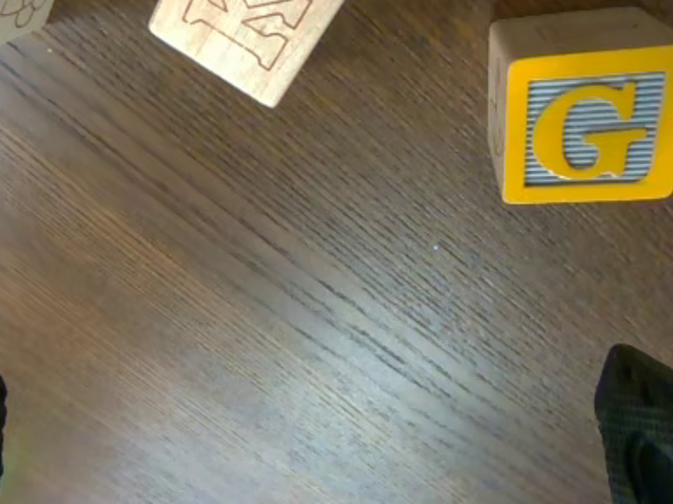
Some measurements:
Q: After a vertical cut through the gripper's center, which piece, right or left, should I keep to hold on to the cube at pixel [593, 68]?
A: right
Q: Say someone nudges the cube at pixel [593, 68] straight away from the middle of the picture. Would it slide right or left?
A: right
